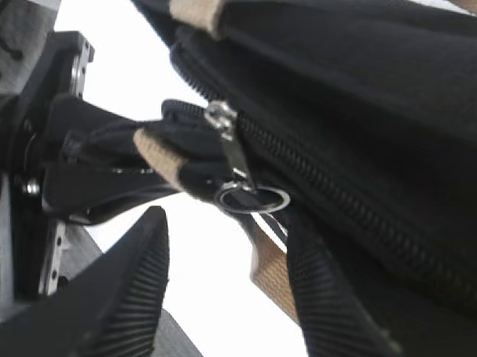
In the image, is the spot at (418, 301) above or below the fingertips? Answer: The spot at (418, 301) appears below the fingertips in the image.
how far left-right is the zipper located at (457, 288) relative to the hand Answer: The side offset from the fingertips to the zipper located at (457, 288) works out to 4.0 cm to the right.
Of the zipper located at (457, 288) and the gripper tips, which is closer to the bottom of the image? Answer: The zipper located at (457, 288) is closer to the bottom edge than the gripper tips.
